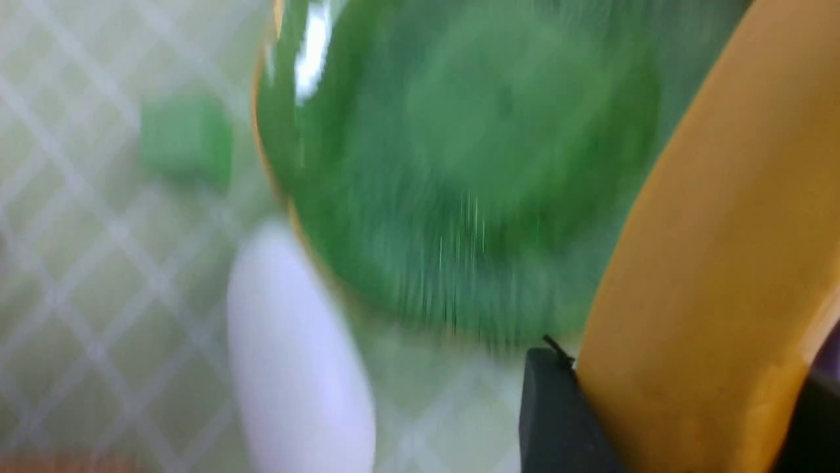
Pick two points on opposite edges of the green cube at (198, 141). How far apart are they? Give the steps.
Actual span ≈ 4.5 cm
Endpoints: (140, 141), (233, 141)
Span in the image = 233 - 140 = 93 px
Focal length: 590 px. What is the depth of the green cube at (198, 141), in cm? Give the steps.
Depth = focal length * actual span / span in the image = 590 * 4.5 / 93 = 28.5 cm
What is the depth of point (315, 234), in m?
0.269
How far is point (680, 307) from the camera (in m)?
0.079
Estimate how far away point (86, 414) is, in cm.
28.1
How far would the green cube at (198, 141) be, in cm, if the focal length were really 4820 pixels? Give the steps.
Depth = focal length * actual span / span in the image = 4820 * 4.5 / 93 = 233.2 cm
